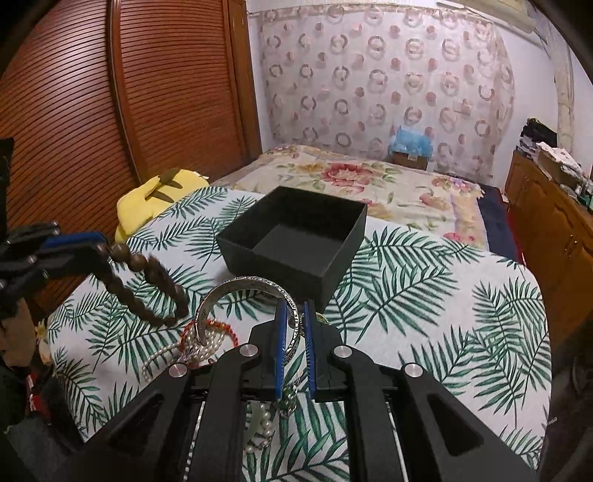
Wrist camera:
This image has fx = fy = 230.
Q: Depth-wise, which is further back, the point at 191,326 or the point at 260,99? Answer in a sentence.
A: The point at 260,99 is further away.
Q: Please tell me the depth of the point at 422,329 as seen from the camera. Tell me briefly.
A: Roughly 19 cm from the viewpoint.
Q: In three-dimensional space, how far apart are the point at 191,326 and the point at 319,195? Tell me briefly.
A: 21 cm or so.
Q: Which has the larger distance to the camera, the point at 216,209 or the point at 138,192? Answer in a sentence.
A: The point at 138,192 is deeper.
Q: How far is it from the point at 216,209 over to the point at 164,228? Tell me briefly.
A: Somewhere around 10 cm.
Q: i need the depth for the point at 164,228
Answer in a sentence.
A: Its depth is about 37 cm.
